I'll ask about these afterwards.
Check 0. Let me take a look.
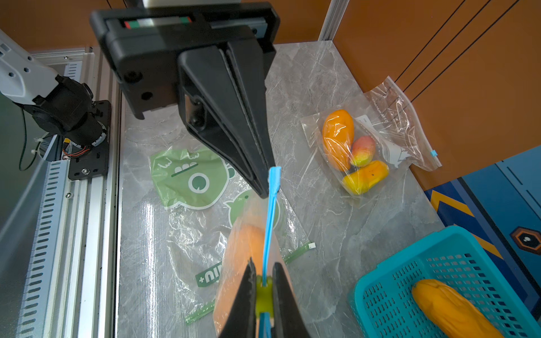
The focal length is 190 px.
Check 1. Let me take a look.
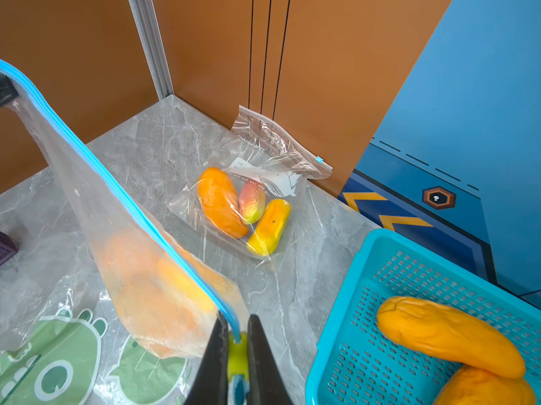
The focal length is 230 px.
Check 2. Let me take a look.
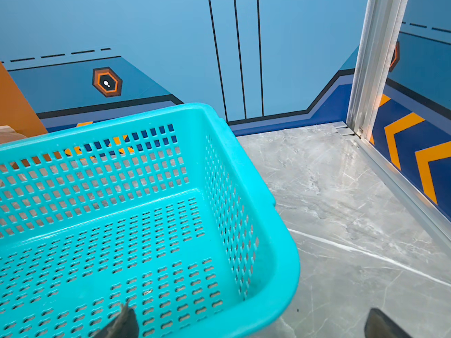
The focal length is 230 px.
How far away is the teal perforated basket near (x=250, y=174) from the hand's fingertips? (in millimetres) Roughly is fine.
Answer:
88 mm
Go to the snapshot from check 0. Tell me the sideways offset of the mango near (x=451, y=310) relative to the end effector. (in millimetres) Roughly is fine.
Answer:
right 316 mm
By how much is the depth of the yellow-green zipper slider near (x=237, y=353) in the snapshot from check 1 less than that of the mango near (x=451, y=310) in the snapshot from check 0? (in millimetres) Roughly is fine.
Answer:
241 mm
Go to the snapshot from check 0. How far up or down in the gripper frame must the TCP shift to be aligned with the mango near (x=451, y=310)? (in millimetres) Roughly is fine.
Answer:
down 263 mm
